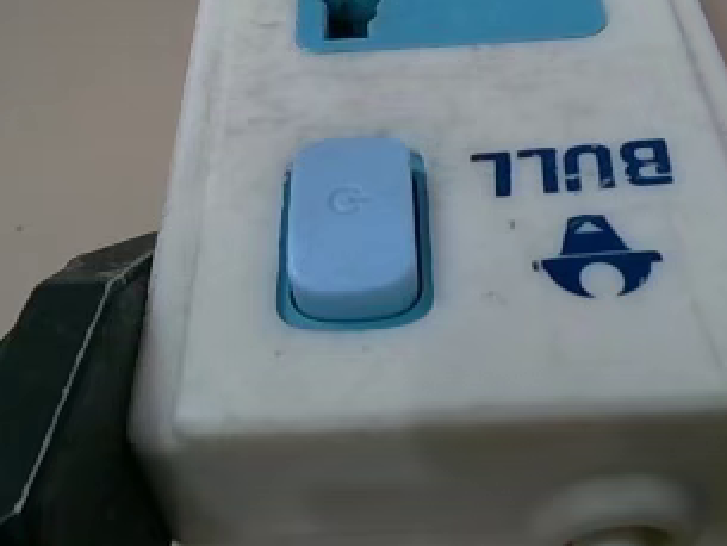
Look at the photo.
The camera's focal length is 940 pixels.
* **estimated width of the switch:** 10 mm
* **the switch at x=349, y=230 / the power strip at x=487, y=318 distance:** 13 mm
